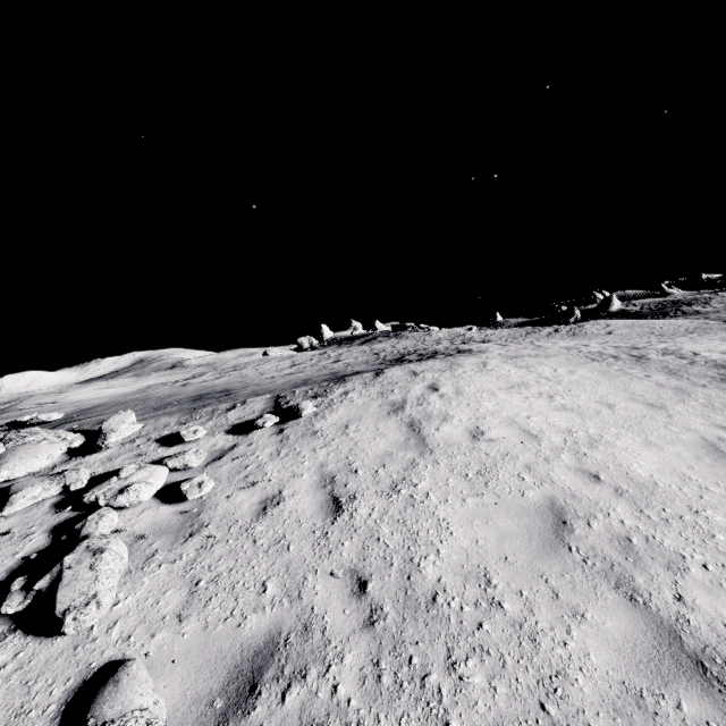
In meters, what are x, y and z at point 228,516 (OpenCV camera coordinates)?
(-2.02, 2.31, 5.45)

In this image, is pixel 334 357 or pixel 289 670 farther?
pixel 334 357

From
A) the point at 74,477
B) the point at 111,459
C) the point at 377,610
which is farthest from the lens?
the point at 111,459

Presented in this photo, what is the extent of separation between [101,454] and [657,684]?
29.6 ft

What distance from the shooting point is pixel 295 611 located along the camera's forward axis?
3.94 meters

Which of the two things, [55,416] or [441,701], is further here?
[55,416]

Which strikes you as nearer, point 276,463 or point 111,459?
point 276,463

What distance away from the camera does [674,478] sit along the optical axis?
5727 mm

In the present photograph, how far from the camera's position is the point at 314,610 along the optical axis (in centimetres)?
393

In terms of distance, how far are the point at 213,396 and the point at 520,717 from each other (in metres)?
12.2

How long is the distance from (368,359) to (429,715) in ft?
66.4

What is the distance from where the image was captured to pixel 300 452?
702cm

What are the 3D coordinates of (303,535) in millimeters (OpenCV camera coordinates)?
(-815, 2366, 4965)

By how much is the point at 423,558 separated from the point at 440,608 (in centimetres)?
65

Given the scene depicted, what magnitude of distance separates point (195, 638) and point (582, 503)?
5.19 meters

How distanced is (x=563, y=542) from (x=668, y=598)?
41.3 inches

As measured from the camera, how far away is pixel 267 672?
3.41 meters

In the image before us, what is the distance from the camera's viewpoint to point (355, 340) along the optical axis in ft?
147

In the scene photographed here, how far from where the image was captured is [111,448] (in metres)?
7.62

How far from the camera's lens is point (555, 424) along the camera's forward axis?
764cm

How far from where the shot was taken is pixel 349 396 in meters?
9.45

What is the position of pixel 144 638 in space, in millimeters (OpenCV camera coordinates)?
(-2284, 2877, 3797)

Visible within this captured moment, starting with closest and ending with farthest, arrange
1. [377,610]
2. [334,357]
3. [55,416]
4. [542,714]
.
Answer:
1. [542,714]
2. [377,610]
3. [55,416]
4. [334,357]
